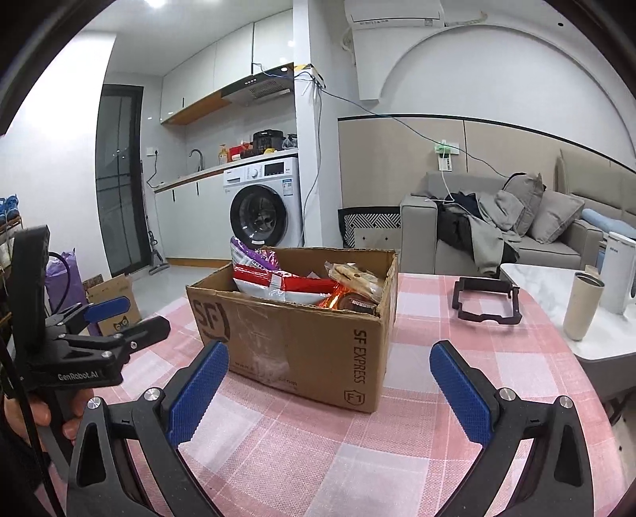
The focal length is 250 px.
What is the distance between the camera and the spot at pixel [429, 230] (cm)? 114.3 cm
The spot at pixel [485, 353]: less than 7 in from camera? Nope
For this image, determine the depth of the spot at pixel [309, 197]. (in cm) 153.3 cm
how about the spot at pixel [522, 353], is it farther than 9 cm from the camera Yep
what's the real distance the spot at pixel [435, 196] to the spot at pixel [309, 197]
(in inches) 35.7 in
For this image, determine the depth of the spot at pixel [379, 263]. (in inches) 11.6 in
